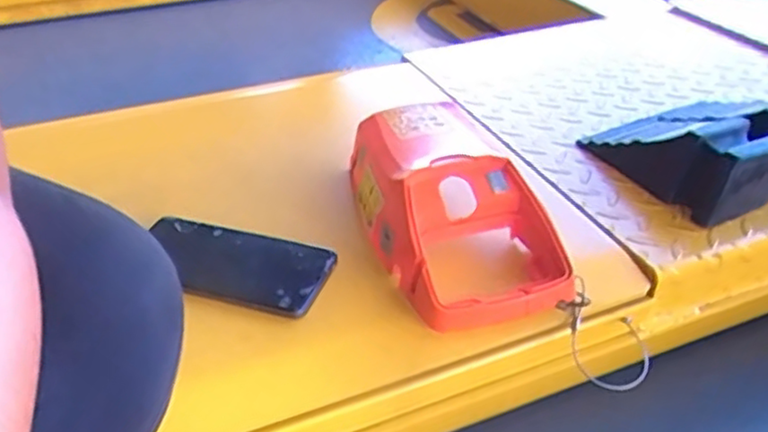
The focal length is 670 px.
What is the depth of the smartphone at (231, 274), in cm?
53.0
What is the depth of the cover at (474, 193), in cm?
54.9
